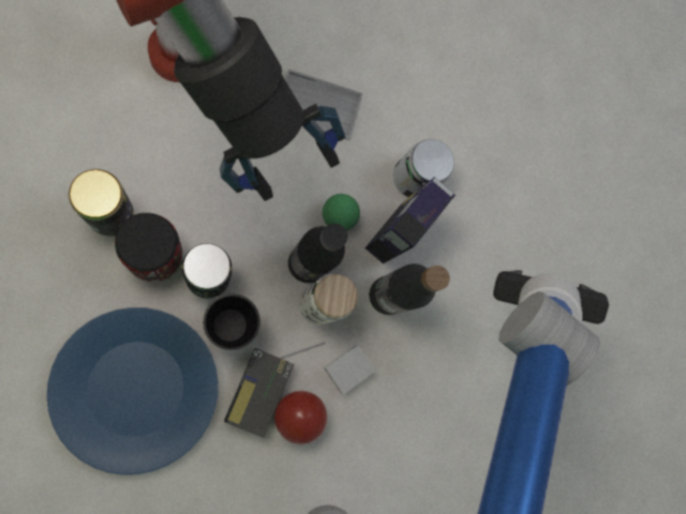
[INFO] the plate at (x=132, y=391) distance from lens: 911 mm
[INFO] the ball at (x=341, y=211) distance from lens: 952 mm
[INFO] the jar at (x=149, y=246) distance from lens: 839 mm
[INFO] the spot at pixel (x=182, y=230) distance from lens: 961 mm
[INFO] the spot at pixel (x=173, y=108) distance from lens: 984 mm
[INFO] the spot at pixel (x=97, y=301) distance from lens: 924 mm
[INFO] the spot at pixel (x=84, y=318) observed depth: 917 mm
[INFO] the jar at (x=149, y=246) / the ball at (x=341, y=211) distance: 274 mm
